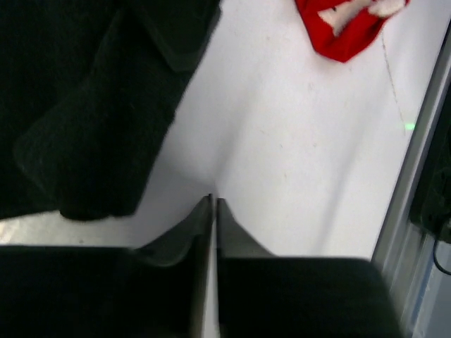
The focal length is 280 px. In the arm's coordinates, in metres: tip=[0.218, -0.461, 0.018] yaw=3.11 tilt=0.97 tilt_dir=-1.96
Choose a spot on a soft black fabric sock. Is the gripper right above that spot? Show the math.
Soft black fabric sock: at (91, 93)
Where the gripper would land: (209, 202)
Offset right in the picture ≈ -0.061 m
Offset up in the picture ≈ 0.040 m
Picture right, in the arm's axes = (cos(yaw), sin(yaw)) = (cos(3.11), sin(3.11)) = (-1.000, 0.032)
Picture up, in the arm's axes = (-sin(yaw), cos(yaw)) = (-0.032, -1.000)
Move = offset right × picture right + offset up × picture up = -0.061 × (-1.000, 0.032) + 0.040 × (-0.032, -1.000) = (0.060, -0.042) m
New position = tip + move = (0.218, -0.461) + (0.060, -0.042) = (0.278, -0.503) m
Distance to move = √(0.060² + (-0.042)²) = 0.073 m
Lined up (within 0.02 m)? 0.073 ≥ 0.02, so no
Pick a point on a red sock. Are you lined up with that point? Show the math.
Red sock: at (342, 27)
Where the gripper would land: (209, 202)
Offset right in the picture ≈ 0.090 m
Offset up in the picture ≈ 0.117 m
Picture right, in the arm's axes = (cos(yaw), sin(yaw)) = (cos(3.11), sin(3.11)) = (-1.000, 0.032)
Picture up, in the arm's axes = (-sin(yaw), cos(yaw)) = (-0.032, -1.000)
Move = offset right × picture right + offset up × picture up = 0.090 × (-1.000, 0.032) + 0.117 × (-0.032, -1.000) = (-0.094, -0.114) m
New position = tip + move = (0.218, -0.461) + (-0.094, -0.114) = (0.124, -0.575) m
Distance to move = √((-0.094)² + (-0.114)²) = 0.148 m
Lined up (within 0.02 m)? 0.148 ≥ 0.02, so no
